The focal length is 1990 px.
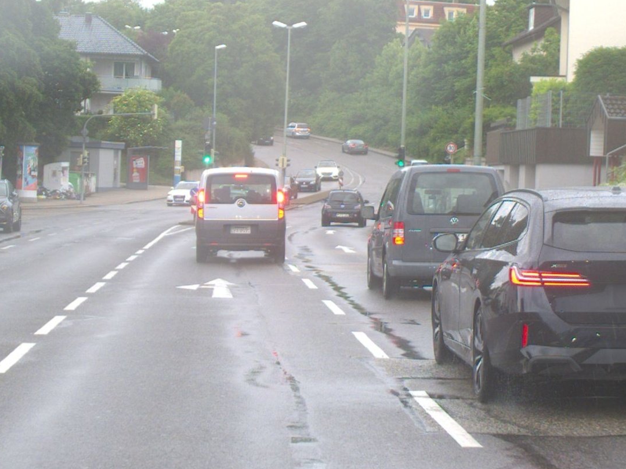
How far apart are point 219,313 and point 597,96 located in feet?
136

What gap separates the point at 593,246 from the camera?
12808 mm

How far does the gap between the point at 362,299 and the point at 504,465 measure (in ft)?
50.2

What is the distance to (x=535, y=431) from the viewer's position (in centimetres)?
1258

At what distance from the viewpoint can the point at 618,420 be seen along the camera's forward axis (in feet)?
41.9

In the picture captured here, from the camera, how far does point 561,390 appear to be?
12981 millimetres

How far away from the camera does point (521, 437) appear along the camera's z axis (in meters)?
12.6

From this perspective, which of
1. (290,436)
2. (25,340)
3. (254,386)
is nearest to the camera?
(290,436)

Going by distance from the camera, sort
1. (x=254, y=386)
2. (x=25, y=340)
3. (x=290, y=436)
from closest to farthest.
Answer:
1. (x=290, y=436)
2. (x=254, y=386)
3. (x=25, y=340)

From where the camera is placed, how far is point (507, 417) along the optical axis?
12.8 meters

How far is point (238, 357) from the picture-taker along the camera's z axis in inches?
670

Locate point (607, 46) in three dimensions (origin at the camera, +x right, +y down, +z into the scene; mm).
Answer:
(10660, -6752, 72284)

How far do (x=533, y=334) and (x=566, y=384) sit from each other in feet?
2.14

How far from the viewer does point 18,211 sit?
5717cm

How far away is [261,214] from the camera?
38.0 meters

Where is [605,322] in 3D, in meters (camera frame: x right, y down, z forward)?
(1.86, 0.56, 12.69)

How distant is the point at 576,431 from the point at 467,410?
822mm

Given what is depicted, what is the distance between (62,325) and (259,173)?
58.3ft

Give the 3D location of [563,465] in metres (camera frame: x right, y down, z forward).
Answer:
(1.58, 1.45, 12.63)

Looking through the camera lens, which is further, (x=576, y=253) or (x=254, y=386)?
(x=254, y=386)

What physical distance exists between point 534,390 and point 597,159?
4957cm
